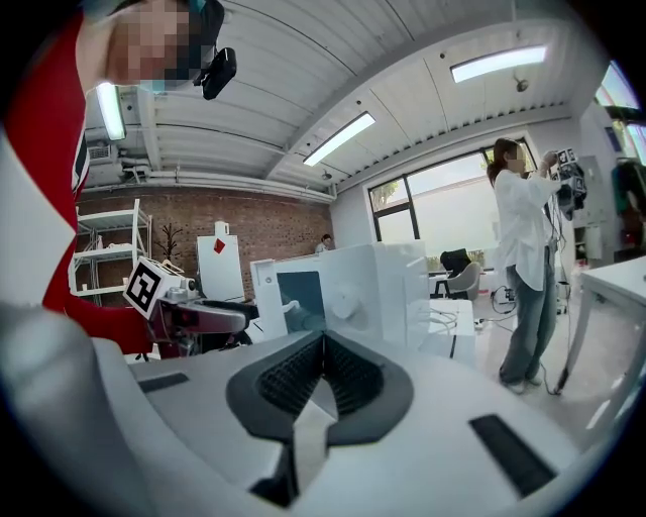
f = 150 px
From where this photo was taken, how far away is the spot at (296, 183) in metres?
3.18 meters.

How far does the camera sit from the spot at (279, 236) in metres?
2.93 meters.

Is the gap between the camera and the spot at (420, 317) smaller than 0.12 meters? Return a boolean.
False

Say the depth of the spot at (192, 196). (Unit: metres)
1.90 meters.

